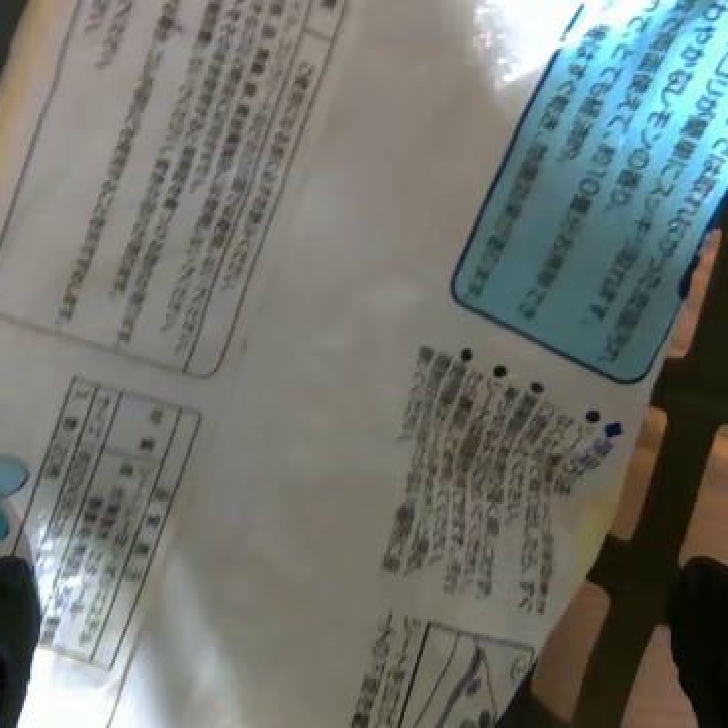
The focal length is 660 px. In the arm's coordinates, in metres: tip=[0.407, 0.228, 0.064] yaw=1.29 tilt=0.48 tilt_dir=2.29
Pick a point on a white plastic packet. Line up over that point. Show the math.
White plastic packet: pixel (265, 397)
Going straight down, the gripper lands at: (312, 554)
Offset right in the image ≈ -0.008 m
Offset up in the image ≈ 0.027 m
Image right, in the arm's axes = (cos(yaw), sin(yaw)) = (cos(1.29), sin(1.29)) = (0.277, 0.961)
Image up, in the arm's axes = (-sin(yaw), cos(yaw)) = (-0.961, 0.277)
Move = offset right × image right + offset up × image up = -0.008 × (0.277, 0.961) + 0.027 × (-0.961, 0.277) = (-0.028, 0.000) m
New position = tip + move = (0.407, 0.228) + (-0.028, 0.000) = (0.379, 0.228) m
Length of the move = √((-0.028)² + 0.000²) = 0.028 m
Lined up to begin with (within 0.02 m)? 0.028 ≥ 0.02, so no
